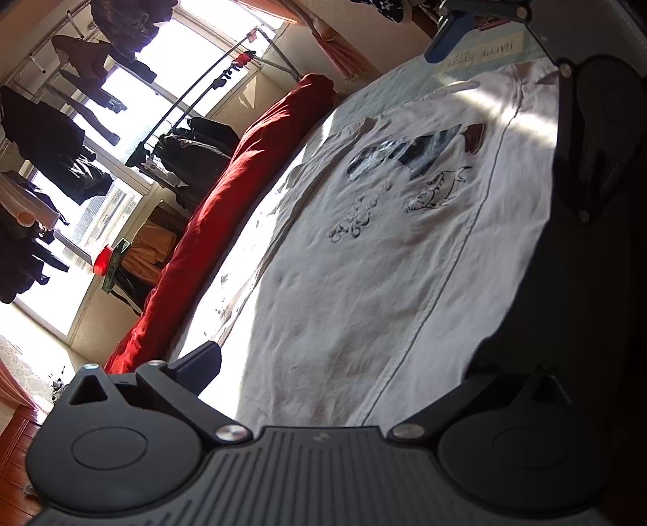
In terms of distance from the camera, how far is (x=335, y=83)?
2.102 m

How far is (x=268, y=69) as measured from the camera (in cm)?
234.1

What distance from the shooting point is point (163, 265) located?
1.755 metres

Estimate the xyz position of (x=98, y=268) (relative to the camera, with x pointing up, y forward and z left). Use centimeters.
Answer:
(2.8, 160.5, 146.3)

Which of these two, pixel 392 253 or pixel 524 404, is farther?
pixel 392 253

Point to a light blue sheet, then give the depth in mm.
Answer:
(485, 51), 280 mm

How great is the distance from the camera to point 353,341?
18.7cm

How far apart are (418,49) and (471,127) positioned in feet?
5.224

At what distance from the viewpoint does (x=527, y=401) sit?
6.2 cm

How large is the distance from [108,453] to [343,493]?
0.161 ft

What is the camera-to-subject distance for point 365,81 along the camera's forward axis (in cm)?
188.6

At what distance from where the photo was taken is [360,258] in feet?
0.766

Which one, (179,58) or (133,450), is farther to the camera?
(179,58)

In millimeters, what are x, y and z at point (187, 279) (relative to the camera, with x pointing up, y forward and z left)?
(-19, 755, 354)

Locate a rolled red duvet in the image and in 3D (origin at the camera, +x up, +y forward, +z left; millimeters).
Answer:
[227, 211], at (169, 787, 254)

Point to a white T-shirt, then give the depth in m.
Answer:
[388,251], 0.211 m

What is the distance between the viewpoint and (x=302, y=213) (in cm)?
39.3

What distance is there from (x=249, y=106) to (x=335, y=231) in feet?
8.968

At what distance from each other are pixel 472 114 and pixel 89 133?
114.94 inches

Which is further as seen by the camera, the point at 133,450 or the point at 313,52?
the point at 313,52
